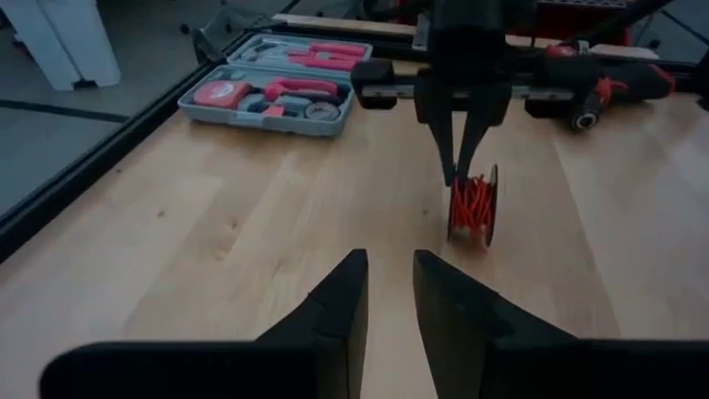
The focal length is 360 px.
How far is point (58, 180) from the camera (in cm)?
33.2
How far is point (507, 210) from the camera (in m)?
0.345
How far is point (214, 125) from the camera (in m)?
0.438
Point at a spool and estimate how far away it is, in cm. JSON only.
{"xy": [474, 207], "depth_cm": 27.7}
